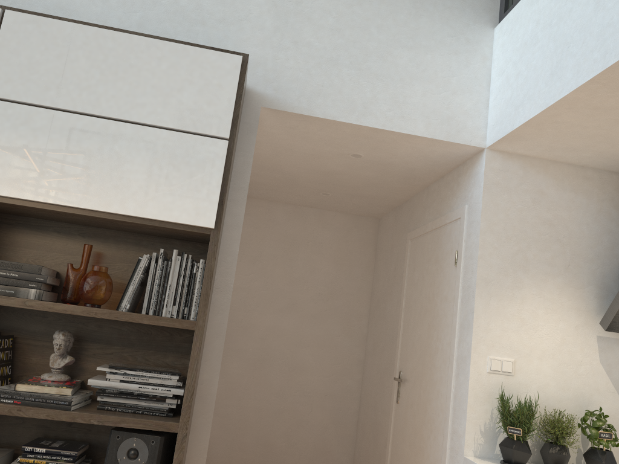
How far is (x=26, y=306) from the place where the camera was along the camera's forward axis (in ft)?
6.75

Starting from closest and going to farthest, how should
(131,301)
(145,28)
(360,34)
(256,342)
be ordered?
(131,301)
(145,28)
(360,34)
(256,342)

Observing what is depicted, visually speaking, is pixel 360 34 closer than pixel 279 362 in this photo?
Yes

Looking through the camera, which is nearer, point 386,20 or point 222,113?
point 222,113

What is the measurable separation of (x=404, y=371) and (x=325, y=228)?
1578 millimetres

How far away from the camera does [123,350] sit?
238 cm

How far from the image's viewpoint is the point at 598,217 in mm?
2873

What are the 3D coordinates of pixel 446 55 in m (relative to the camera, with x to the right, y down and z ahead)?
(0.74, -0.95, 2.89)

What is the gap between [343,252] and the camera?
468 cm

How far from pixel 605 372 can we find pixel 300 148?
2040mm

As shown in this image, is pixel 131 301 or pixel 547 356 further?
pixel 547 356

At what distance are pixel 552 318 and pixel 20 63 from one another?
2.73 metres

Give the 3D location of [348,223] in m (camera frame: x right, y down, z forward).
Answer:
(0.34, -0.07, 4.73)

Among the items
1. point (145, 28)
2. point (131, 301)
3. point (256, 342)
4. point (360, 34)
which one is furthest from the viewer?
point (256, 342)

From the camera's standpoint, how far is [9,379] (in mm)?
2256

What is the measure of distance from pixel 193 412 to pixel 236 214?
92 cm

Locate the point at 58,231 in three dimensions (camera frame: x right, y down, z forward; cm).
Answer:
(-113, 0, 242)

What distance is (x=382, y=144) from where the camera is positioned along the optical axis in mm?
2970

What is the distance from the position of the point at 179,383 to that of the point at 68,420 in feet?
1.38

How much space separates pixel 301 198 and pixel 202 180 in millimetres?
2228

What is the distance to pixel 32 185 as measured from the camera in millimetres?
2117

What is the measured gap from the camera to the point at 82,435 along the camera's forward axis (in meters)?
2.30

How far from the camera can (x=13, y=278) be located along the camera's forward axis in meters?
2.11
